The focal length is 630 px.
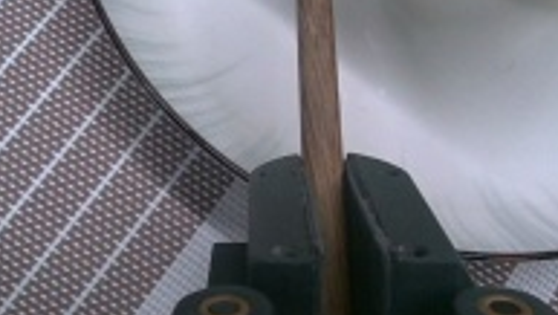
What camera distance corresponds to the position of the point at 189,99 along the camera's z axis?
13.1 cm

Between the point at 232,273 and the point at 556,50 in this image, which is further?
the point at 556,50

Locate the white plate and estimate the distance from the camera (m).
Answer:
(209, 44), 0.149 m

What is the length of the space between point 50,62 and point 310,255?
0.107 m

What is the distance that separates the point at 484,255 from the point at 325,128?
46mm

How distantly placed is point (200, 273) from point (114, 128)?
41 mm

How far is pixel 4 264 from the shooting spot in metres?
0.144

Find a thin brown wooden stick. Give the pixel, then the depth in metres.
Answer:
[313,44], 0.106 metres

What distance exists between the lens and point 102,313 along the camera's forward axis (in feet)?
0.471

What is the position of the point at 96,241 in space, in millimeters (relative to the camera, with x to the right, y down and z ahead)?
(-43, 20, 147)

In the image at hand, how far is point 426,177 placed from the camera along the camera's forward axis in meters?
0.147

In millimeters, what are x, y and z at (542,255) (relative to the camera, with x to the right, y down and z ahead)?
(52, 19, 124)

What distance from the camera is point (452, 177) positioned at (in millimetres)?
148

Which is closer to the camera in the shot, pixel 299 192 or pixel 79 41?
pixel 299 192

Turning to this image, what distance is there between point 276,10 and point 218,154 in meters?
0.055

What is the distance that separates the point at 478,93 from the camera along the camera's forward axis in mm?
157

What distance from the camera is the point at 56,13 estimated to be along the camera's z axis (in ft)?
0.525

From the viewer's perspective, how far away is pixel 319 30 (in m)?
0.108
